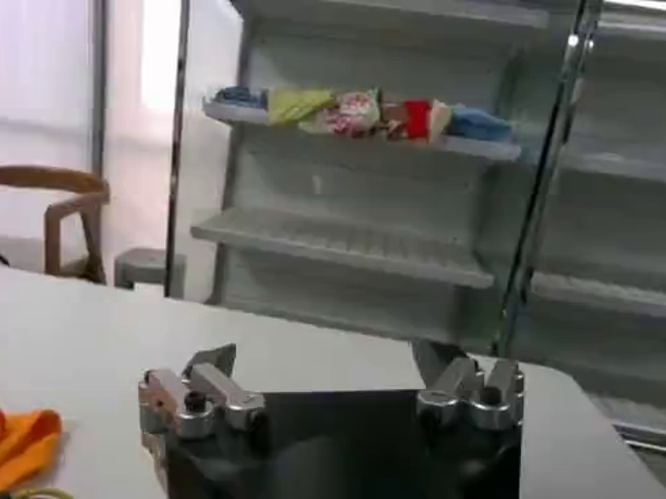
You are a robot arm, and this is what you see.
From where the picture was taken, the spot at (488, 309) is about 52.5 inches away.
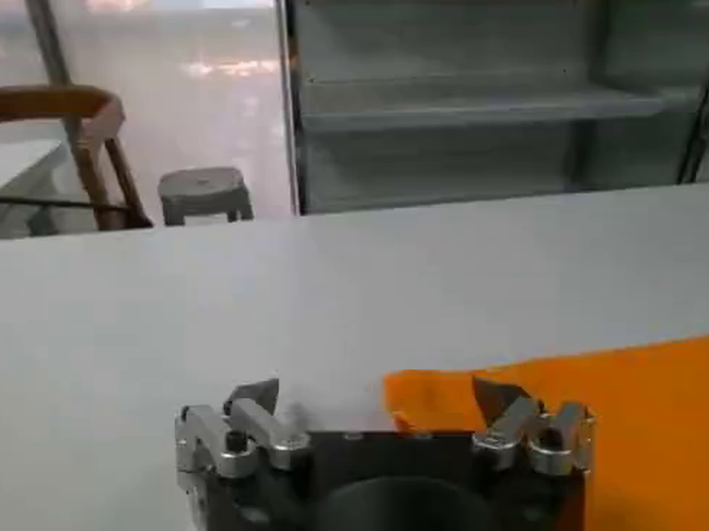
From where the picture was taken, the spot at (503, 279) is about 13.3 inches away.
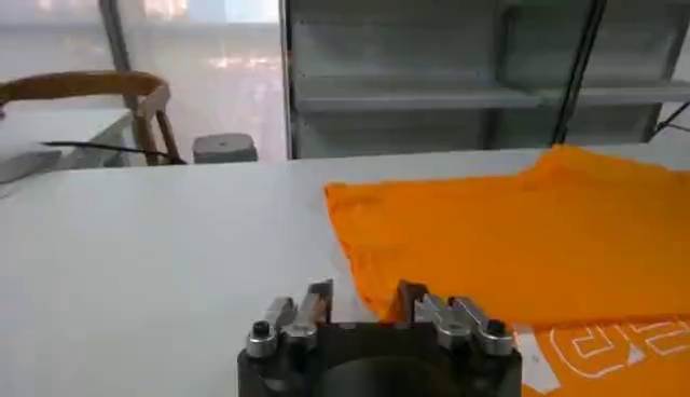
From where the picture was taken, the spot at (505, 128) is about 61.5 inches away.
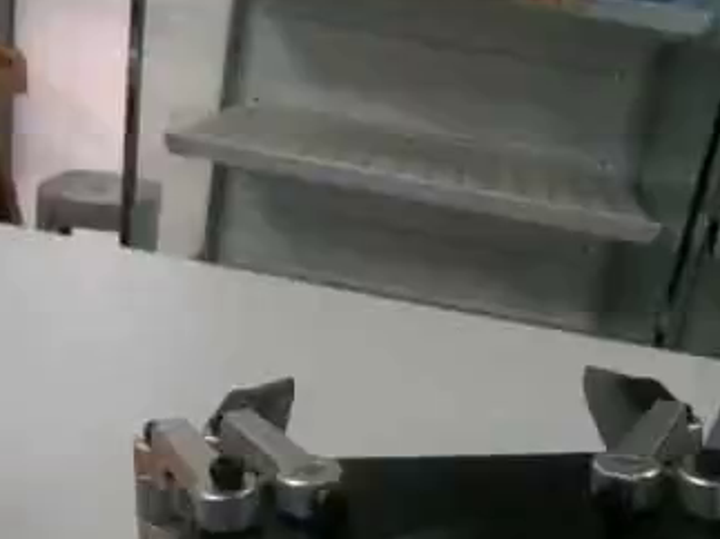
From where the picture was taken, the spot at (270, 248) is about 69.4 inches away.
